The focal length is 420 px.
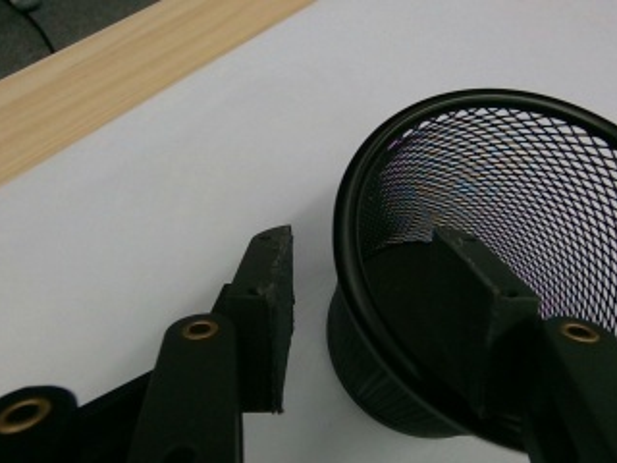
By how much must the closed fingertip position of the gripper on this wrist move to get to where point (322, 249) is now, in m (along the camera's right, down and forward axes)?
(-0.007, 0.001, 0.092)

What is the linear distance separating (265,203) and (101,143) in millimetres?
100

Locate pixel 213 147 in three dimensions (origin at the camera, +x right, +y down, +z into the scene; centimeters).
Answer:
(-5.2, -4.6, 23.4)

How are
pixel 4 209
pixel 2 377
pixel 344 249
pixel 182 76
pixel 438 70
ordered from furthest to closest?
pixel 182 76 → pixel 438 70 → pixel 4 209 → pixel 2 377 → pixel 344 249

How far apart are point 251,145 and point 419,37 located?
13.8cm

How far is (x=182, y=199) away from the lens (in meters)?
0.219

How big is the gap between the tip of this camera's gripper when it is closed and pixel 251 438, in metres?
0.100

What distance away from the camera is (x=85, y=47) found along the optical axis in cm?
30.0

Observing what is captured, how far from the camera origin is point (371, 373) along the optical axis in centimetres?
13.8

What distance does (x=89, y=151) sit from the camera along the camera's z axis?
9.16 inches

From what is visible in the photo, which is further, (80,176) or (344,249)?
(80,176)

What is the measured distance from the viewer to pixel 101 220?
0.698 ft

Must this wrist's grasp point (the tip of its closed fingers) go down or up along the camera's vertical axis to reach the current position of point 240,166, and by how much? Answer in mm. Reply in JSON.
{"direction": "up", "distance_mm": 42}

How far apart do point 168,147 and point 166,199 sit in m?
0.034

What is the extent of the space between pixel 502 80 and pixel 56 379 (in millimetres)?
287

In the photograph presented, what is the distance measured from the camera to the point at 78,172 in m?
0.226

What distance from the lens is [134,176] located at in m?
0.225

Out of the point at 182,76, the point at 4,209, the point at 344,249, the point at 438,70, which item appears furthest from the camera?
the point at 182,76

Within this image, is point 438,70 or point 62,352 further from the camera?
point 438,70

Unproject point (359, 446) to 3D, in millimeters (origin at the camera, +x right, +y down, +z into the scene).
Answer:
(21, 86, 166)

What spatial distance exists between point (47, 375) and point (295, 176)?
0.473 feet

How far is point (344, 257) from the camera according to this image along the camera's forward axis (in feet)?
0.312

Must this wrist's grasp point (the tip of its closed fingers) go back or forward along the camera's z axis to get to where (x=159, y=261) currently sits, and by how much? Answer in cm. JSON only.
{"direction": "forward", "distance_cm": 9.0}

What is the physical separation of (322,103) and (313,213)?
7.5 cm

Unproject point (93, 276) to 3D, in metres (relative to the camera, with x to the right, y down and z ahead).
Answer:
(-0.100, 0.021, 0.199)

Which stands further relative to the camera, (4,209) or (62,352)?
(4,209)

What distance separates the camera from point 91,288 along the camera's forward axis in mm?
197
